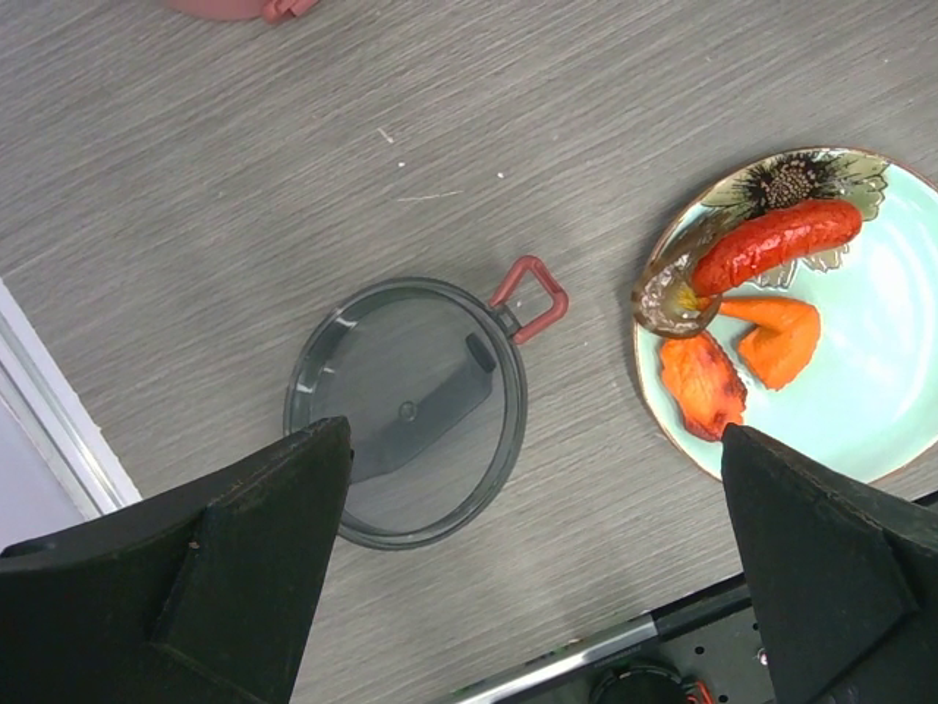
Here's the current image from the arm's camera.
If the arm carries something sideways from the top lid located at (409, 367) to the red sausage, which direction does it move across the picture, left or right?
right

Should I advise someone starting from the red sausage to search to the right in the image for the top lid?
no

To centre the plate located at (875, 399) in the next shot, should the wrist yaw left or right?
right

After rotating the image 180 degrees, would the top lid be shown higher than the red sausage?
yes

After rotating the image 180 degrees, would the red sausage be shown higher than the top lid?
no

